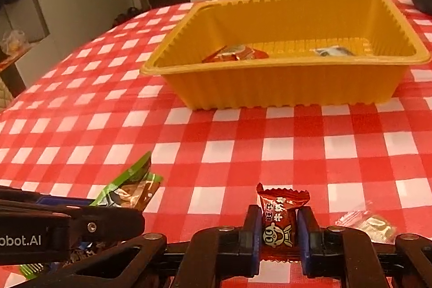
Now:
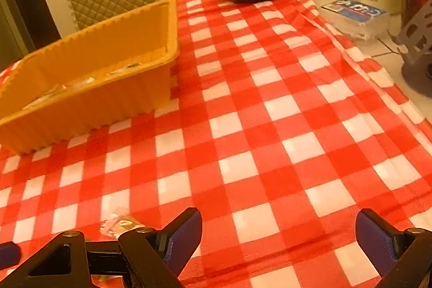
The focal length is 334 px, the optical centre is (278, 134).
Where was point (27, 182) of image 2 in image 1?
[207, 143]
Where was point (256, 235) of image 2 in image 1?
out of view
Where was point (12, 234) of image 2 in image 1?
[187, 201]
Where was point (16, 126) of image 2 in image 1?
[210, 77]
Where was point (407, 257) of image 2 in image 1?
on the gripper
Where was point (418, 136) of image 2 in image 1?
out of view
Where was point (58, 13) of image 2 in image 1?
out of view
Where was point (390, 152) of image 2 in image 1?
out of view
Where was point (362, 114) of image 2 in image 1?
out of view
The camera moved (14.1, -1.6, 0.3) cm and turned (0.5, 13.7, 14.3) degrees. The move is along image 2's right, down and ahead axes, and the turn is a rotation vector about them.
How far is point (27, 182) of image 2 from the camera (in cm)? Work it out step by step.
Match in image 1: (207, 143)
Lens distortion: too large to triangulate
Depth by eye ≈ 28.7 cm
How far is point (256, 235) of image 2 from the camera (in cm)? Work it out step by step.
Match in image 1: out of view, so can't triangulate
Depth by eye ≈ 21.9 cm
